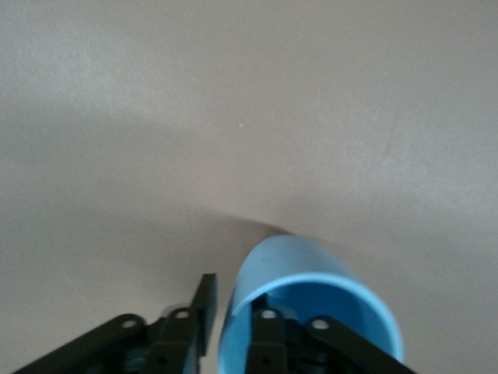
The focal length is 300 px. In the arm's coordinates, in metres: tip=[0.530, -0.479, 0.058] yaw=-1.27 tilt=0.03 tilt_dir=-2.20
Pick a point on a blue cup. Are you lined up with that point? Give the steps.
Blue cup: pixel (299, 276)
Going straight down, the gripper lands at: (232, 304)
Gap right in the image ≈ 0.031 m
Gap up in the image ≈ 0.028 m
Image right, in the arm's axes = (cos(yaw), sin(yaw)) = (cos(-1.27), sin(-1.27)) = (0.296, -0.955)
Image up, in the arm's axes = (-sin(yaw), cos(yaw)) = (0.955, 0.296)
Move = gap right * image right + gap up * image up = 0.031 * (0.296, -0.955) + 0.028 * (0.955, 0.296) = (0.036, -0.021) m
New position = tip + move = (0.530, -0.479) + (0.036, -0.021) = (0.566, -0.500) m
Length of the move = sqrt(0.036^2 + (-0.021)^2) = 0.042 m
Lined up (within 0.02 m)? 0.042 >= 0.02, so no
